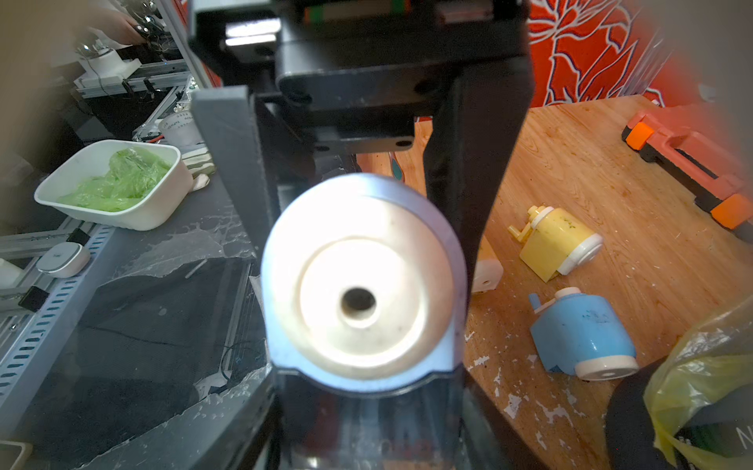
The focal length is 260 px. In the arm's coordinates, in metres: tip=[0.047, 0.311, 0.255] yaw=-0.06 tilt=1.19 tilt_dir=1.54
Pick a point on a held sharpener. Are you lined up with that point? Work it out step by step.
Held sharpener: at (360, 281)
Where the gripper would land, going straight down: (370, 379)
Offset right in the image ≈ 0.002 m
Offset up in the image ≈ 0.006 m
Image right, in the arm's axes = (cos(yaw), sin(yaw)) = (cos(-0.06), sin(-0.06)) = (0.998, -0.060)
Image up, in the arm's axes = (-sin(yaw), cos(yaw)) = (0.060, 0.998)
Move = offset right × image right + offset up × image up = 0.002 × (0.998, -0.060) + 0.006 × (0.060, 0.998) = (0.002, 0.006) m
New position = tip + move = (0.047, 0.311) + (0.002, 0.006) = (0.049, 0.317) m
Distance to move = √(0.002² + 0.006²) = 0.006 m
Lined up (within 0.02 m)? 0.006 < 0.02, so yes
